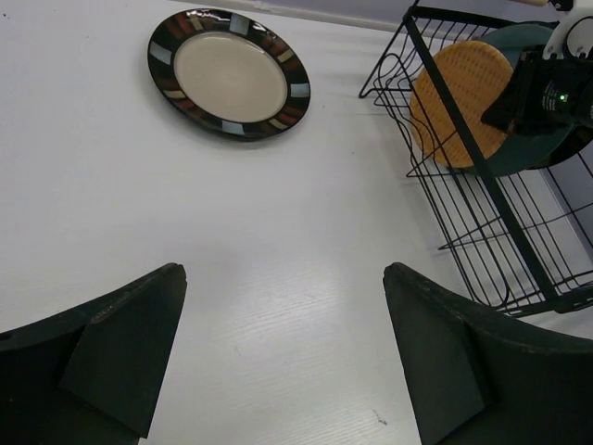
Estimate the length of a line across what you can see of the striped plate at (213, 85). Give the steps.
Physical span ≈ 22.2 cm
Edges: (155, 31), (302, 116)
Span in the image = √((302 - 155)² + (116 - 31)²) = 170 px
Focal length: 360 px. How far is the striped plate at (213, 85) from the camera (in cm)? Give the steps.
Distance from the camera = focal length × physical span / span in the image = 360 × 22.2 / 170 = 47.0 cm
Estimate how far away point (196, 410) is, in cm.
34.0
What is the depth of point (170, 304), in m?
0.133
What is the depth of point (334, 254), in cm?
46.4
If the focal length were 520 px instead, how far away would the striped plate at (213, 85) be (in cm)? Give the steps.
Distance from the camera = focal length × physical span / span in the image = 520 × 22.2 / 170 = 67.9 cm
